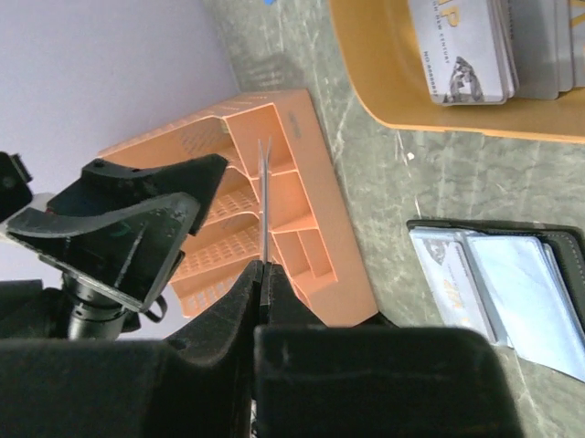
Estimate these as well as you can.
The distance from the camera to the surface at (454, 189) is 281 mm.
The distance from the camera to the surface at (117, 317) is 305 mm.
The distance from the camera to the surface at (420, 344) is 34 mm.
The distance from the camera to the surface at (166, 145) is 698 mm.
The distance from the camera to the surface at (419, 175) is 314 mm.
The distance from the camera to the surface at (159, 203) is 233 mm.
